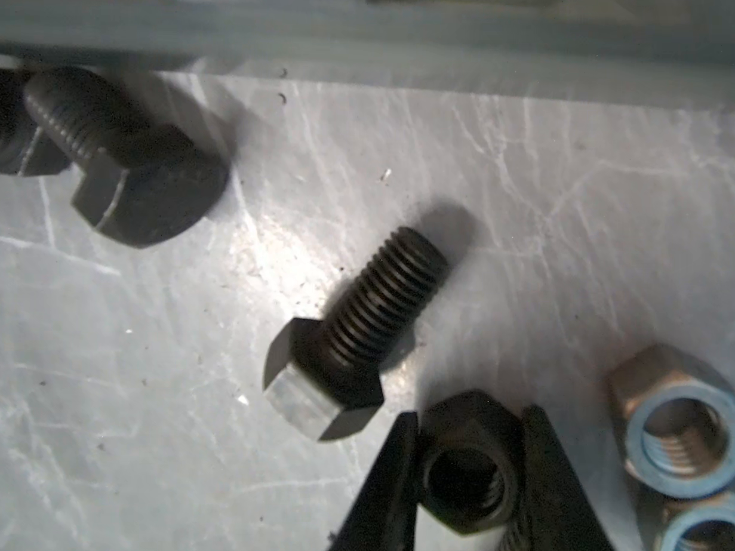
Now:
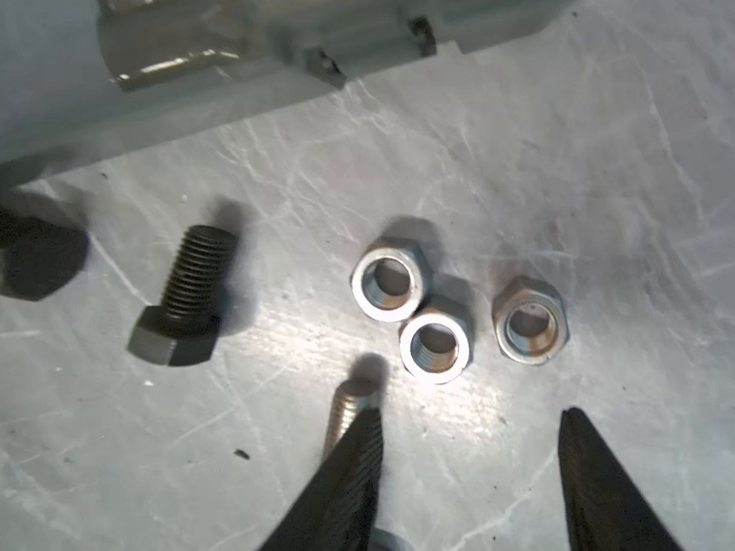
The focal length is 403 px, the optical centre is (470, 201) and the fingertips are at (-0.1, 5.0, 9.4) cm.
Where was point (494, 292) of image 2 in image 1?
out of view
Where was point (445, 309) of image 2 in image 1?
out of view
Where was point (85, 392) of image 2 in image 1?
[153, 374]
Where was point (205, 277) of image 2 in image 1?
[397, 315]
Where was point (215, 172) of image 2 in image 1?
[448, 155]
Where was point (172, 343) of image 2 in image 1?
[335, 410]
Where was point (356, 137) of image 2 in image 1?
[687, 184]
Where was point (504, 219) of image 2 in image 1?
out of view
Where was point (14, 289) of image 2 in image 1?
[121, 228]
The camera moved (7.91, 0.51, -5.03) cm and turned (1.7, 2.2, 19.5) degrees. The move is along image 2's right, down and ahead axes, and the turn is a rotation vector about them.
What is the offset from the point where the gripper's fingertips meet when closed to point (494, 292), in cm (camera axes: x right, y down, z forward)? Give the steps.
In image 1: out of view, so can't triangulate
Depth by eye ≈ 14.3 cm
Right of the camera = (x − centre x) × depth ÷ focal length = (494 − 470) × 14.3 ÷ 403 = 0.9 cm
Down from the camera = (y − centre y) × depth ÷ focal length = (292 − 201) × 14.3 ÷ 403 = 3.2 cm
Offset = (right, down, depth) − fingertips = (0.9, 3.2, 14.3) − (-0.1, 5.0, 9.4) = (1.0, -1.8, 4.9) cm
Between the fingers? no
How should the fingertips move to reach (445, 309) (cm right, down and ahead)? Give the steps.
In image 1: out of view, so can't triangulate
Depth by eye ≈ 13.7 cm
Right of the camera ≈ -0.9 cm
Down from the camera ≈ 3.5 cm
Offset = (right, down, depth) − fingertips = (-0.9, 3.5, 13.7) − (-0.1, 5.0, 9.4) = (-0.8, -1.5, 4.3) cm
Between the fingers? no
